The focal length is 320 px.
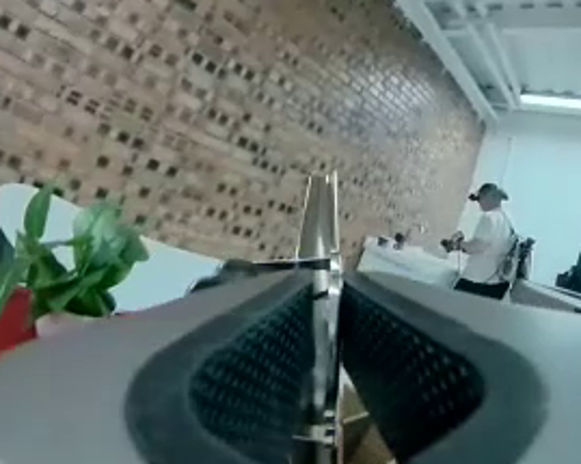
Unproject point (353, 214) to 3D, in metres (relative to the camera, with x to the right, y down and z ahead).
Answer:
(0.527, -0.133, 2.799)

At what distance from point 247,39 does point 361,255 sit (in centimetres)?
218.6

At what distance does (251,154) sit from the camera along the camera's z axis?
192.2 centimetres

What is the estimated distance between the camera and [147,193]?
1.646 m

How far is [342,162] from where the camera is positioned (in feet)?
8.116

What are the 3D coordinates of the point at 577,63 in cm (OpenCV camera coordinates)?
(336.0, -166.8, 258.6)

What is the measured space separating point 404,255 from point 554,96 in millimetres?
2989

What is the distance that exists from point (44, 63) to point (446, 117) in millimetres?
3756

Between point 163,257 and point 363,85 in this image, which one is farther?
point 363,85

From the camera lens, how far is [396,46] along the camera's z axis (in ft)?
7.864

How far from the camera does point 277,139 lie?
199.1cm

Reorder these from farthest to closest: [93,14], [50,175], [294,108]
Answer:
1. [294,108]
2. [50,175]
3. [93,14]

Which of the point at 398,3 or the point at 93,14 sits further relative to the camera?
the point at 398,3

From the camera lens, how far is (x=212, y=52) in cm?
150.7

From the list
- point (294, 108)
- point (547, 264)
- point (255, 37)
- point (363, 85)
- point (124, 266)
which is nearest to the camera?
point (124, 266)

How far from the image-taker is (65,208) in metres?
1.392

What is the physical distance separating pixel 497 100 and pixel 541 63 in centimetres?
121.6

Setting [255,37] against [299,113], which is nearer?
[255,37]

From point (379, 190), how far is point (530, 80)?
296.6 centimetres

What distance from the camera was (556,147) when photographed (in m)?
3.756

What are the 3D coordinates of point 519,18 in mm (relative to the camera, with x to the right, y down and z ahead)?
(2275, -1930, 2240)

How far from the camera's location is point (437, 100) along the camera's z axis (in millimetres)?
3146

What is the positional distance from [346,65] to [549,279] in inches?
158.30
